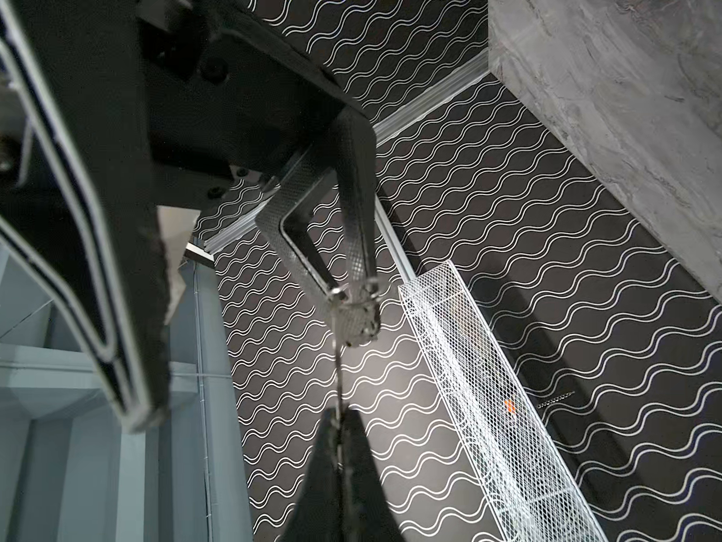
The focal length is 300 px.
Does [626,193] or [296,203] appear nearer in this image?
[296,203]

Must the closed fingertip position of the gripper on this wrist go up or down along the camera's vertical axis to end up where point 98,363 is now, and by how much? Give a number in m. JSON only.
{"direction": "up", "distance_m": 0.028}

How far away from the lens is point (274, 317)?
82.1 centimetres

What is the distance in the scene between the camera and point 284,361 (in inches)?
30.46

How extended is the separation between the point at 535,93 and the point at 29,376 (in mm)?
2530

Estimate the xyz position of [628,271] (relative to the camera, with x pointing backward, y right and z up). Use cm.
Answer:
(-56.2, 47.0, 0.2)

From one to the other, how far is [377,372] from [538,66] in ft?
2.139

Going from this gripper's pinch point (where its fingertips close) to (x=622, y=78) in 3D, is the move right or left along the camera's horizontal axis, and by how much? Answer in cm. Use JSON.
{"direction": "right", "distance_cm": 36.5}

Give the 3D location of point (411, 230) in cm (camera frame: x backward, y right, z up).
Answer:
(-75.2, 12.2, 9.7)

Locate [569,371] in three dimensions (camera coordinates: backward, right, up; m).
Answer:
(-0.559, 0.361, -0.160)

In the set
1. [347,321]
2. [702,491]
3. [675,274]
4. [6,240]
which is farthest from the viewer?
[675,274]

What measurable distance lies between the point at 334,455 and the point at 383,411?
0.630 m

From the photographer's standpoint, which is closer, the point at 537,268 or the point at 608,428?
the point at 608,428

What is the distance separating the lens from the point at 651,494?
48.4 centimetres

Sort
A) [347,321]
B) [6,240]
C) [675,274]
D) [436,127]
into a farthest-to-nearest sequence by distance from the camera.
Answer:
[436,127], [675,274], [347,321], [6,240]

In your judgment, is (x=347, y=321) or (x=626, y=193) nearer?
(x=347, y=321)

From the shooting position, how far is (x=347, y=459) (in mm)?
77

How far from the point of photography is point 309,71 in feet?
0.314

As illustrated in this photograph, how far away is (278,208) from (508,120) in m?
0.776

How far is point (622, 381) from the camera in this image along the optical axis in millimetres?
529

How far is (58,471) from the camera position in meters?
1.907

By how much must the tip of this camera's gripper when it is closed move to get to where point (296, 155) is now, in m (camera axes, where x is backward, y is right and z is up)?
(-0.031, -0.022, 0.093)

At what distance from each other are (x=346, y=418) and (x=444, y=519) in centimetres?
62.1

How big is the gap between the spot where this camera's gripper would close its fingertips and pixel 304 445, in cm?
69.3

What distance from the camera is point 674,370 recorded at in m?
0.508

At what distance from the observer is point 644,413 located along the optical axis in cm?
50.9

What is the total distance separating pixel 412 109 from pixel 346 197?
802 millimetres
